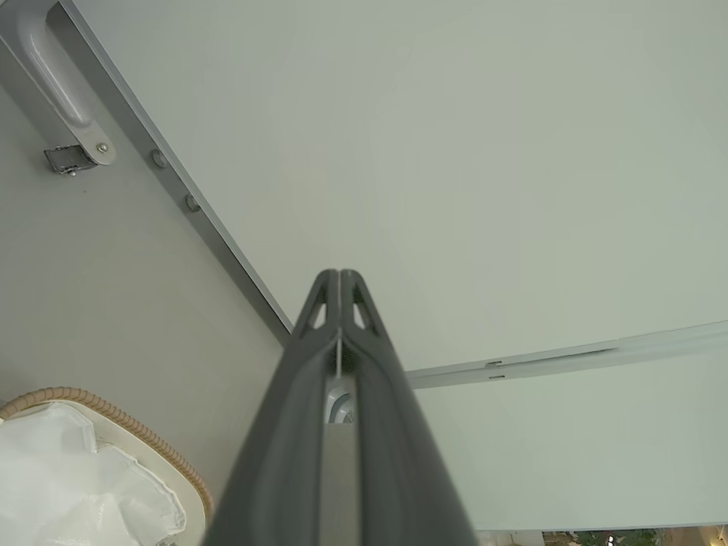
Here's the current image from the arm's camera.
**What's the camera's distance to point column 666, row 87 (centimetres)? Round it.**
48 centimetres.

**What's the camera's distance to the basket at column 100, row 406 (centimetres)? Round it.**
33 centimetres.

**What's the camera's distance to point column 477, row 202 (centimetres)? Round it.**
62 centimetres.

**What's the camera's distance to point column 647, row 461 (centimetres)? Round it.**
108 centimetres.

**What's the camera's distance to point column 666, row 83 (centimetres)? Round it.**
48 centimetres.

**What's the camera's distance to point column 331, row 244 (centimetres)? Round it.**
69 centimetres.

